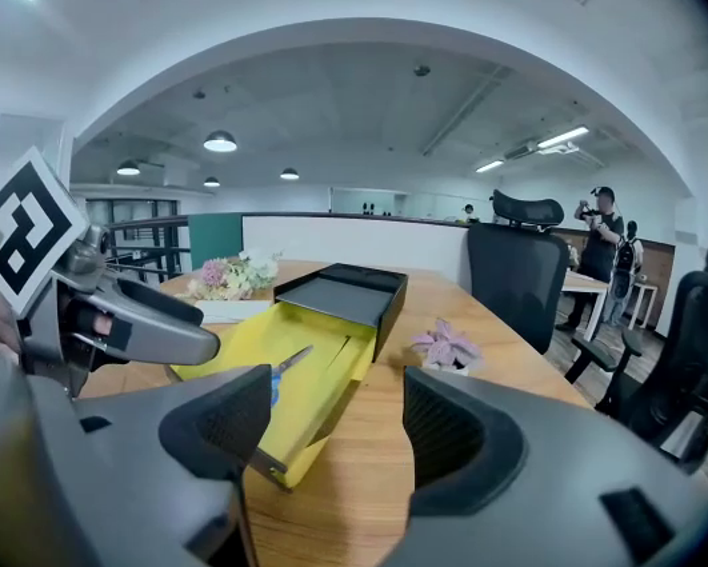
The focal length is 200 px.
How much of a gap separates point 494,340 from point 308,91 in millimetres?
4000

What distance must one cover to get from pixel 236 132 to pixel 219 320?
493.2cm

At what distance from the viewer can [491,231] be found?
2.595 feet

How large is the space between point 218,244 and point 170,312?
38.75 inches

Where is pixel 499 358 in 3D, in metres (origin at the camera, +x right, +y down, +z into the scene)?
(0.257, 0.133, 0.313)

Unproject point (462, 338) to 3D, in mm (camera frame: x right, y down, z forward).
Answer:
(140, 72, 248)

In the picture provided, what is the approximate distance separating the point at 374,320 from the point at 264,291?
349mm

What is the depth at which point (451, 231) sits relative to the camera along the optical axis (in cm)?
83.6

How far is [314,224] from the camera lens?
2.810 ft

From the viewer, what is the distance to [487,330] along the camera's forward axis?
407 mm

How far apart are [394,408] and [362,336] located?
0.444ft

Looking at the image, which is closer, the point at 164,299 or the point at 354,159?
the point at 164,299

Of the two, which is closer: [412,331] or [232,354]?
[232,354]

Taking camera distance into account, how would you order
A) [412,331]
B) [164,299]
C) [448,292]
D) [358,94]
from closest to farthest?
[164,299]
[412,331]
[448,292]
[358,94]

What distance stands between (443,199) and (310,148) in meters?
3.745

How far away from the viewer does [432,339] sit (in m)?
0.261

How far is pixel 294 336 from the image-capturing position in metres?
0.333

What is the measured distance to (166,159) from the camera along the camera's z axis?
3.126m

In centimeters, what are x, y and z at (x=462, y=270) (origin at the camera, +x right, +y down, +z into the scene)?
(49.8, -5.6, 88.5)

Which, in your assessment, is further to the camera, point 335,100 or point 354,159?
point 354,159

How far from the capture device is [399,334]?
0.383 m

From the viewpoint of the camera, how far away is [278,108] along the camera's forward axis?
2791 millimetres

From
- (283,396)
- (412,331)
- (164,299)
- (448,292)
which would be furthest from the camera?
(448,292)
